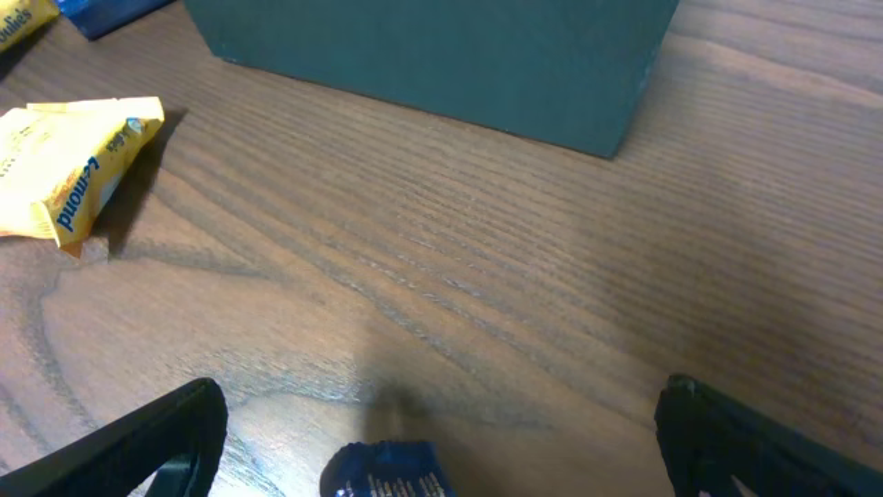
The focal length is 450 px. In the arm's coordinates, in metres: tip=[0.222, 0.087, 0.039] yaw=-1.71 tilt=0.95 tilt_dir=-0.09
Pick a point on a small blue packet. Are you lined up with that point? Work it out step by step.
Small blue packet: at (388, 468)
Going straight down, the gripper lands at: (448, 439)
Offset right in the image ≈ -0.016 m
Offset up in the image ≈ -0.009 m
Image right, in the arm's axes = (cos(yaw), sin(yaw)) = (cos(-1.71), sin(-1.71)) = (-0.139, -0.990)
Image up, in the arm's axes = (-sin(yaw), cos(yaw)) = (0.990, -0.139)
Move = offset right · image right + offset up · image up = -0.016 · (-0.139, -0.990) + (-0.009) · (0.990, -0.139) = (-0.007, 0.017) m
Target = tip + move = (0.222, 0.087) + (-0.007, 0.017) = (0.215, 0.104) m
Distance to move = √((-0.007)² + 0.017²) = 0.018 m
Lined up (within 0.02 m)? 0.018 < 0.02, so yes
